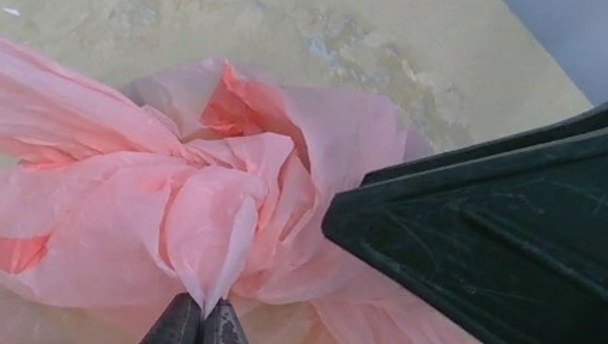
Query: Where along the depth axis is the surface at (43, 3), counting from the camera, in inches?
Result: 12.0
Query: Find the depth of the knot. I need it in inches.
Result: 6.3
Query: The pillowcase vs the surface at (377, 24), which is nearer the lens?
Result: not visible
